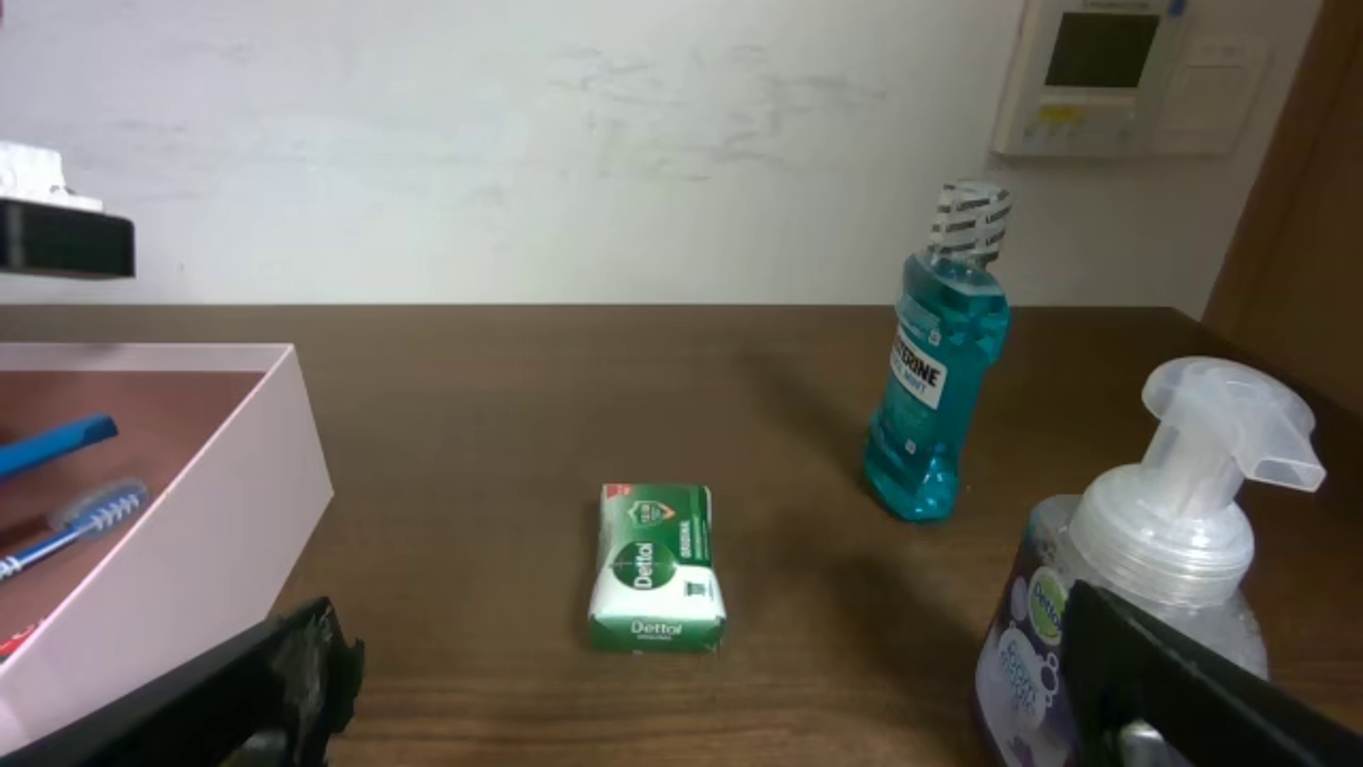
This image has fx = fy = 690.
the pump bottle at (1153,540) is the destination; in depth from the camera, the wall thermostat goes closer
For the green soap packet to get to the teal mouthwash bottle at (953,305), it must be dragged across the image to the right.
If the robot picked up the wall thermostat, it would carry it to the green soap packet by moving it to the left in the frame.
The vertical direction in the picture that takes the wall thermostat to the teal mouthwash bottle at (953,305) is down.
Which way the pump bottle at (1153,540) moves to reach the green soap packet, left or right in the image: left.
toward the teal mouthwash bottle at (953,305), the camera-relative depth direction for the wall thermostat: closer
